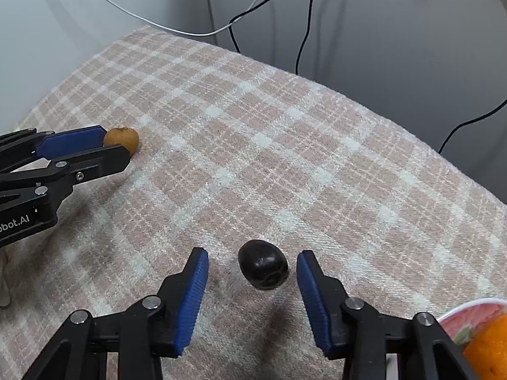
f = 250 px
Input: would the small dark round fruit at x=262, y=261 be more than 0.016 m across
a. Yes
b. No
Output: a
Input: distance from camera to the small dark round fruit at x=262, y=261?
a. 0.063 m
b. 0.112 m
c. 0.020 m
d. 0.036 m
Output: b
